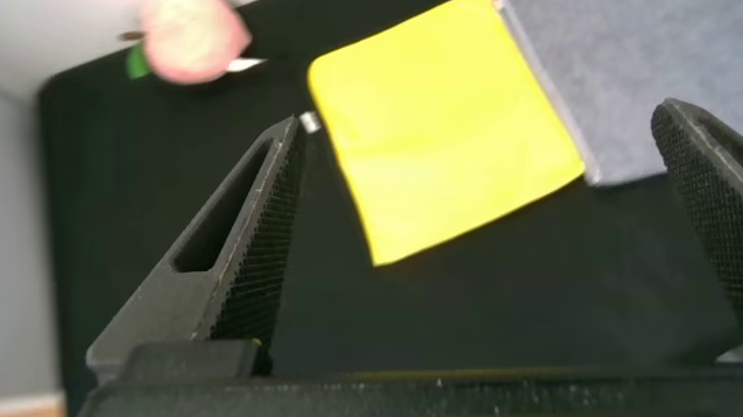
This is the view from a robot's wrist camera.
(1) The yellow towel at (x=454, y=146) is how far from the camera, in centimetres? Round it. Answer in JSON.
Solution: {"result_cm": 49}
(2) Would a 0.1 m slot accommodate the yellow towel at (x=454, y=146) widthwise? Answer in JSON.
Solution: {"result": false}
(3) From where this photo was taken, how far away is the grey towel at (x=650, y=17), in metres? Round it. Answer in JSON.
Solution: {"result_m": 0.54}
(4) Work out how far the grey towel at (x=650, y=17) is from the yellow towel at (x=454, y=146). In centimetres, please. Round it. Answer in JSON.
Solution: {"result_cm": 30}
